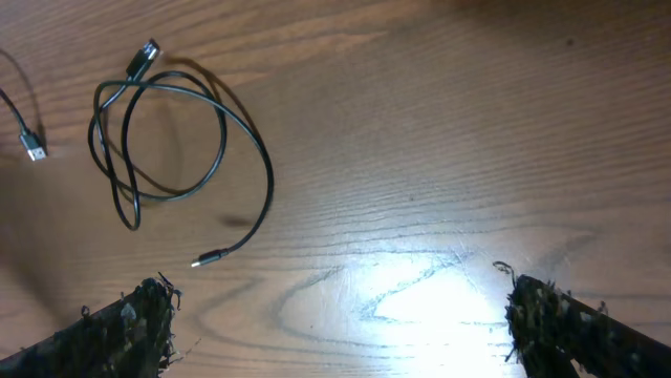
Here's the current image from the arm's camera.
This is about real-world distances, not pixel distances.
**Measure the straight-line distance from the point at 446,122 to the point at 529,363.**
Roughly 7.9in.

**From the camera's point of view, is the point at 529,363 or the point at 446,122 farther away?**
The point at 446,122.

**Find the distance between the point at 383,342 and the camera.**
Roughly 12.0in.

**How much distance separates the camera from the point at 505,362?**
Roughly 10.9in.

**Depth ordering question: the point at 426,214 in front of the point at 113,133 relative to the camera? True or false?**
True.

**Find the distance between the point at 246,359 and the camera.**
Roughly 13.9in.

